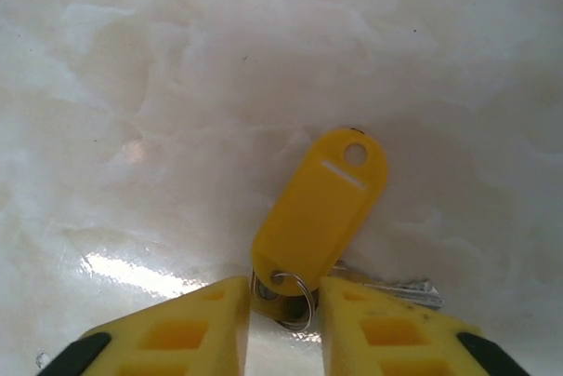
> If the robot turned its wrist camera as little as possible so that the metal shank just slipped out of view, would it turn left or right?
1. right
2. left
2. left
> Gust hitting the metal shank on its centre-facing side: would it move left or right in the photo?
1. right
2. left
1. right
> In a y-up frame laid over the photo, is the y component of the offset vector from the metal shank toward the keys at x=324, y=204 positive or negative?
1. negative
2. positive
2. positive
